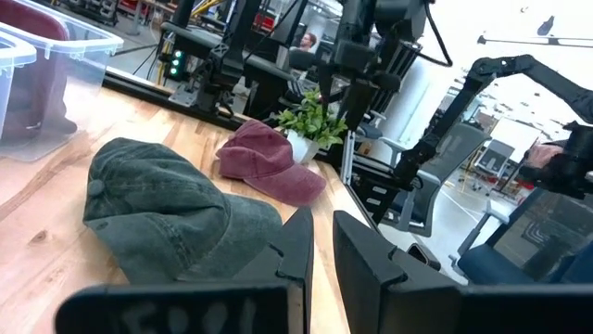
- the spot at column 337, row 125 camera depth: 28 inches
- the spot at column 274, row 141 distance from the spot at column 34, row 174: 15 inches
- depth order the spot at column 274, row 141 vs the spot at column 324, row 279 - farther: the spot at column 274, row 141
- which farther the spot at column 34, row 174 vs the spot at column 31, row 301: the spot at column 34, row 174
- lens-to-spot at column 89, row 154 distance: 17 inches
- distance between the spot at column 337, row 125 and the spot at column 324, row 279: 16 inches
- distance camera to the spot at column 65, row 163: 15 inches
